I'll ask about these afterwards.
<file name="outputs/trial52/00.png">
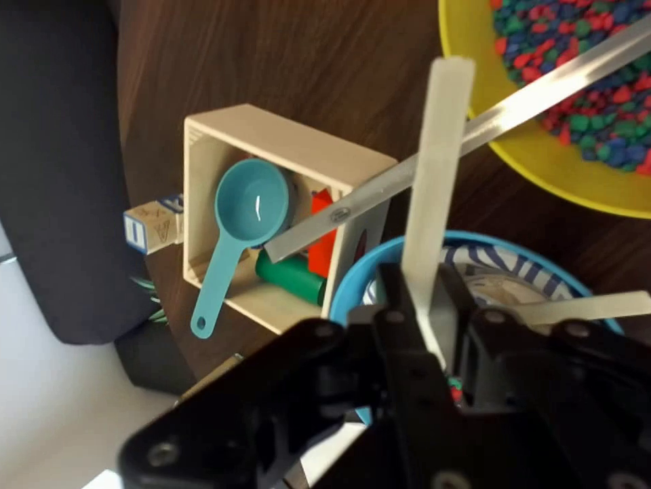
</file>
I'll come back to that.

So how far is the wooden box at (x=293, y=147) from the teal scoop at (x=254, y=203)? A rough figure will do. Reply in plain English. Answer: The distance is about 3 inches.
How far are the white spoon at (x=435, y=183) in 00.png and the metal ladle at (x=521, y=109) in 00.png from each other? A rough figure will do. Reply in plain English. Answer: Just about 4 inches.
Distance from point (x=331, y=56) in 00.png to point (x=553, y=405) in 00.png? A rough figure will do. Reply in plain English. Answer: 11 inches or so.
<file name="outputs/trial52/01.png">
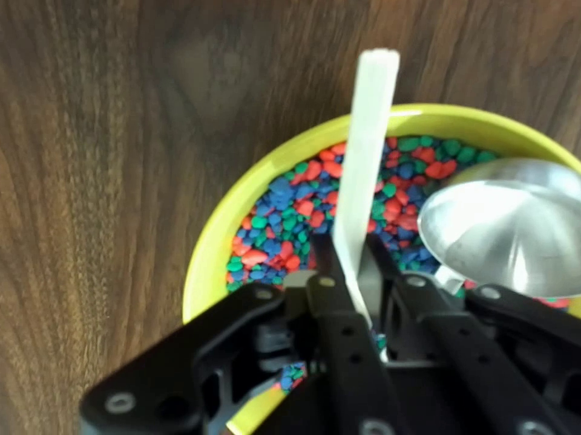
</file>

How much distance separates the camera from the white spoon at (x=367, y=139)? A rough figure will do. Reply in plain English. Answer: Close to 6 inches.
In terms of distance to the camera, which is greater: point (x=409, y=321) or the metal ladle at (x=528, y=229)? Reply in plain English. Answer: The metal ladle at (x=528, y=229).
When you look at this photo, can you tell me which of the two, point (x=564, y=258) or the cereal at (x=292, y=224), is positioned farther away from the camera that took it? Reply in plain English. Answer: The more distant is the cereal at (x=292, y=224).
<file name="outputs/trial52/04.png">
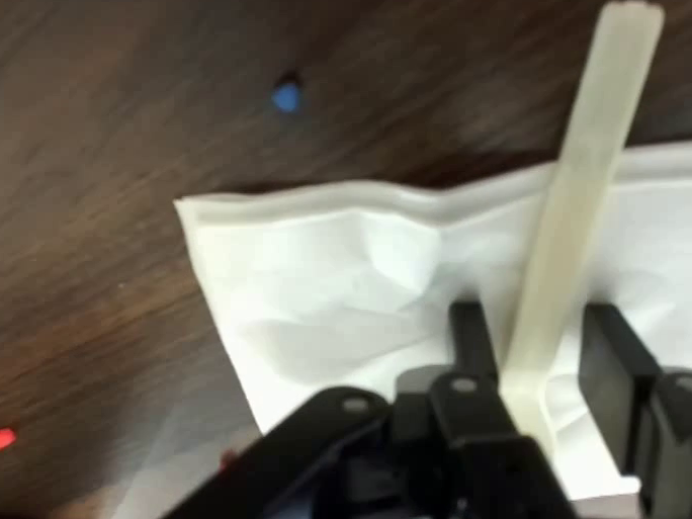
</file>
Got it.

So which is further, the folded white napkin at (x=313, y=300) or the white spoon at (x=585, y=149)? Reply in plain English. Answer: Looks like the folded white napkin.
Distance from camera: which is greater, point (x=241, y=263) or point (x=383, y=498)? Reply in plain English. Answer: Point (x=241, y=263) is deeper.
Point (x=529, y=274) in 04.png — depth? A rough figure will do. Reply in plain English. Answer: 6 inches from the camera.
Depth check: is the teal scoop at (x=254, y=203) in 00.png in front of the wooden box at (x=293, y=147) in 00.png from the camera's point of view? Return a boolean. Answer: False
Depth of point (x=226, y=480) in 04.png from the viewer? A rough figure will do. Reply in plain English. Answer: I'd estimate 4 inches.
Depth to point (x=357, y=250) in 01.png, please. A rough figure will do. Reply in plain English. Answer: Depth: 6 inches.
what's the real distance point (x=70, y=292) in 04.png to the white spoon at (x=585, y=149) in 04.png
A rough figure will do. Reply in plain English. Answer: I'd say 5 inches.
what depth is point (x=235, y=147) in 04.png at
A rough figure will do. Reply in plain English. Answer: About 6 inches from the camera.
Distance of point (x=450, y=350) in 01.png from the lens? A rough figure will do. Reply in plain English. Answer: I'd say 4 inches.
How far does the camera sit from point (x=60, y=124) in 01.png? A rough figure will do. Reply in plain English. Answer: About 9 inches.
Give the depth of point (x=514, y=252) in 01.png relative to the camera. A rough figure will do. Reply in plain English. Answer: The depth is 7 inches.
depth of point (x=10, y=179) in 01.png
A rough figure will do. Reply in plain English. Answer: Somewhere near 9 inches.
